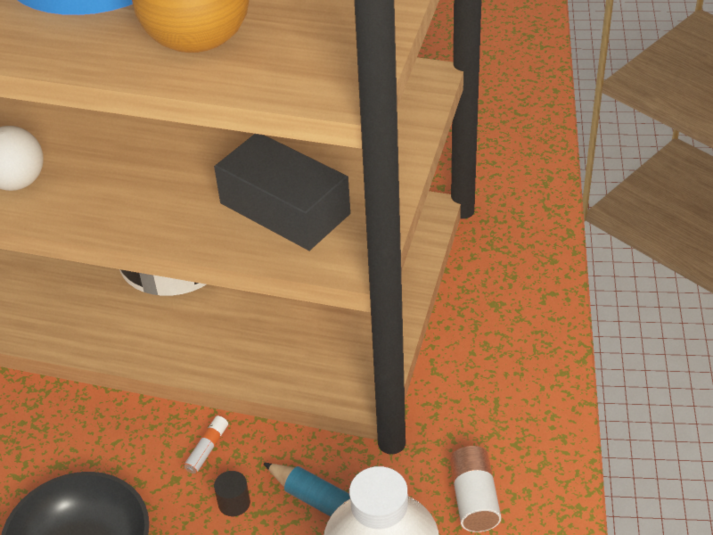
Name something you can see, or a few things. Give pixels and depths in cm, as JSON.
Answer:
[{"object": "battery", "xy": [206, 445], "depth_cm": 84.3}, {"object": "box", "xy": [283, 190], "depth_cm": 76.4}]

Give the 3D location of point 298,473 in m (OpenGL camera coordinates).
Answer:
(-0.038, -0.135, -0.813)

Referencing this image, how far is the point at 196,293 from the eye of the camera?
0.934m

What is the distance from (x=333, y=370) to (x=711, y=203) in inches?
61.30

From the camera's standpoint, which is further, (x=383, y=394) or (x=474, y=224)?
(x=474, y=224)

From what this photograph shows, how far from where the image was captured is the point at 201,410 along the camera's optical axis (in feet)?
2.875

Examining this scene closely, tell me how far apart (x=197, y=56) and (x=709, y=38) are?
1613mm

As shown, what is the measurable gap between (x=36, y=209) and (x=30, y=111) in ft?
0.349

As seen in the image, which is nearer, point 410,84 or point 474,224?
point 410,84

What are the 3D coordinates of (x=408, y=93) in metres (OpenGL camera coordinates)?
(0.037, 0.124, -0.881)

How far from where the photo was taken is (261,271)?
764 millimetres

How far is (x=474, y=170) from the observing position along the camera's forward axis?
970mm

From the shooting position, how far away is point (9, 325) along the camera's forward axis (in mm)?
920

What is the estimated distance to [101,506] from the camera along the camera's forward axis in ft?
2.672

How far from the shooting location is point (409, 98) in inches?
34.51

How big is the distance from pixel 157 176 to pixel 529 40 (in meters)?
0.474

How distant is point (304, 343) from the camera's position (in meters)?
0.895

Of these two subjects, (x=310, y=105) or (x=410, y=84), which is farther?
(x=410, y=84)
